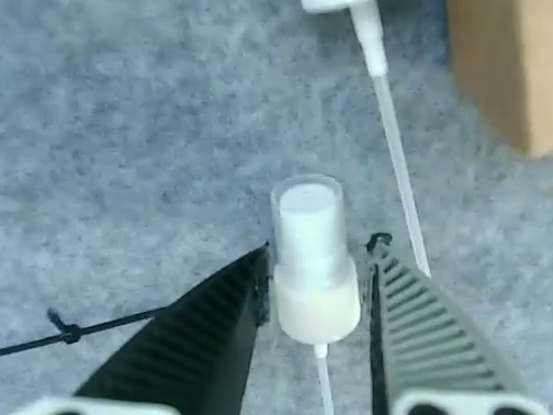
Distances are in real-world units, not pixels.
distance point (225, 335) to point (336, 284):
0.03 m.
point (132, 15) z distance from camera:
0.11 m.
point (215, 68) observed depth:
0.11 m.
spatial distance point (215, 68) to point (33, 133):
0.05 m.
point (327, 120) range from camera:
0.12 m.
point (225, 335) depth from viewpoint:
0.10 m.
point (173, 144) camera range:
0.12 m.
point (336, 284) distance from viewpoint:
0.12 m.
